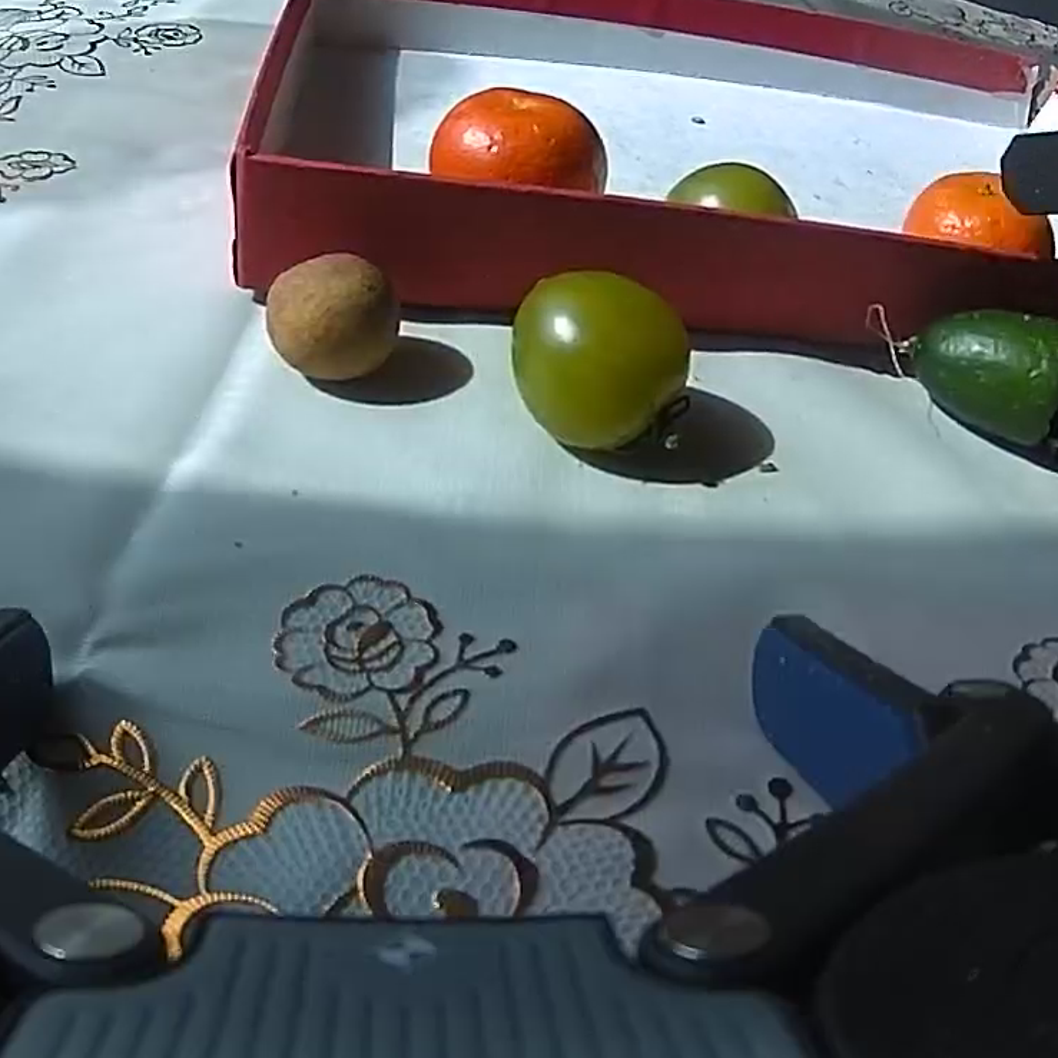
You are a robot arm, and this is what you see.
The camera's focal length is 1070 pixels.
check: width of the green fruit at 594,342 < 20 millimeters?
No
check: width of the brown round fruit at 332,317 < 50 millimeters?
Yes
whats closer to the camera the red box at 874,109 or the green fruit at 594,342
The green fruit
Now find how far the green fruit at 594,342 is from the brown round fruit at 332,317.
5.1 centimeters
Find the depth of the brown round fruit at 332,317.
20.7 centimeters
